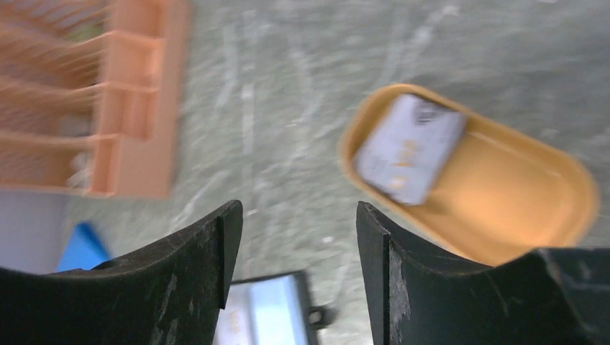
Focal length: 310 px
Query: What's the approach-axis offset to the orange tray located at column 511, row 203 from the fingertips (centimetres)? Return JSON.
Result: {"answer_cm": 6.6}
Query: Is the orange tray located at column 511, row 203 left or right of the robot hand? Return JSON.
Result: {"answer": "right"}
